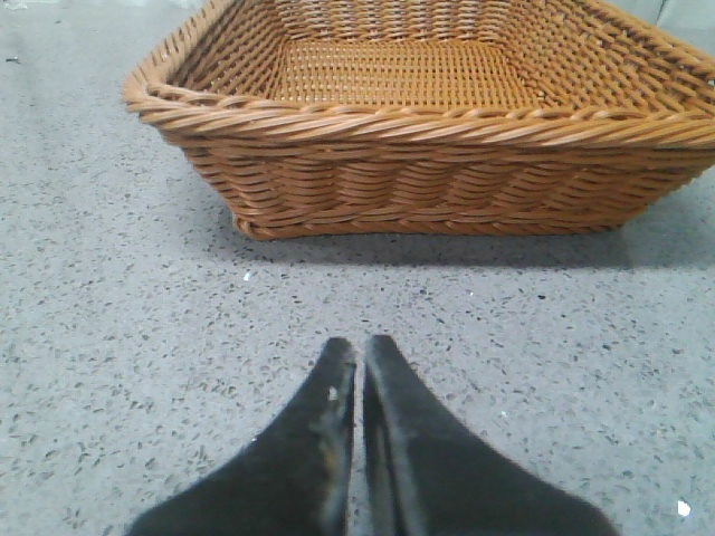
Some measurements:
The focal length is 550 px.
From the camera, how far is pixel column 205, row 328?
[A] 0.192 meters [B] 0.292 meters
A
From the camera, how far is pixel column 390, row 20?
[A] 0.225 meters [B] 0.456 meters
B
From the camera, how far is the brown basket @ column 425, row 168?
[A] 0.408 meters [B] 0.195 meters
B
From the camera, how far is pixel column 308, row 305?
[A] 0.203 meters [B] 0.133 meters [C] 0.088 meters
A
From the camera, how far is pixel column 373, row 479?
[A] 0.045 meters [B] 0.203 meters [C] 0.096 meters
C
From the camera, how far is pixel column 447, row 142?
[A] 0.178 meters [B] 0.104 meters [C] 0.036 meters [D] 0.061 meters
A
